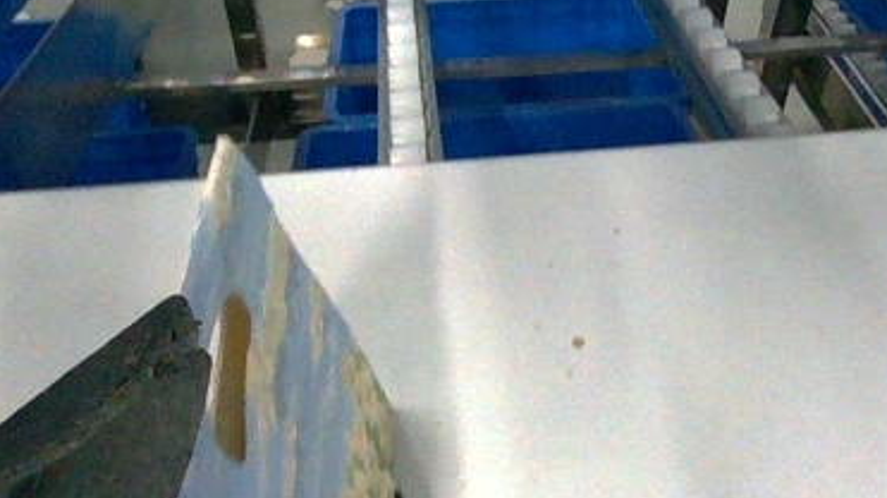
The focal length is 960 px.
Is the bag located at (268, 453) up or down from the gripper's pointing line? down
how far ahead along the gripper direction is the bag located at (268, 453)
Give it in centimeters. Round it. 8 cm
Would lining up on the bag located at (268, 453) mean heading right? no
